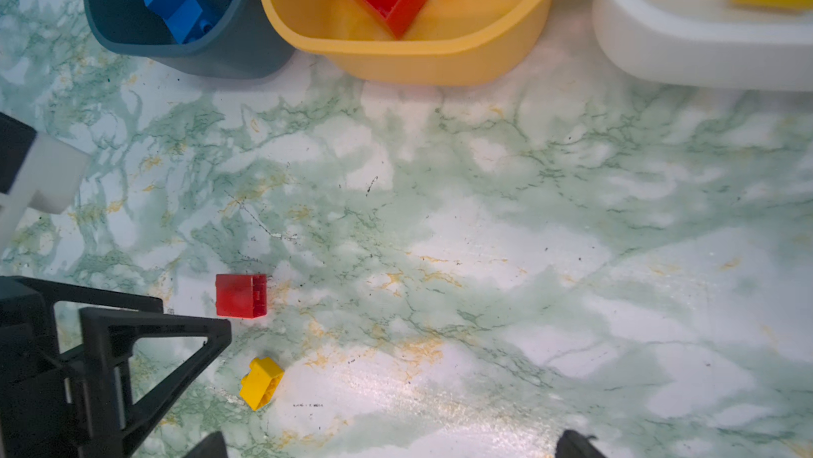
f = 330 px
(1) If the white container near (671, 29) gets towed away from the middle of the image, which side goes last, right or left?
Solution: left
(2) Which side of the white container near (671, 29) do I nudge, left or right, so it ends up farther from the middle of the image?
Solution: left
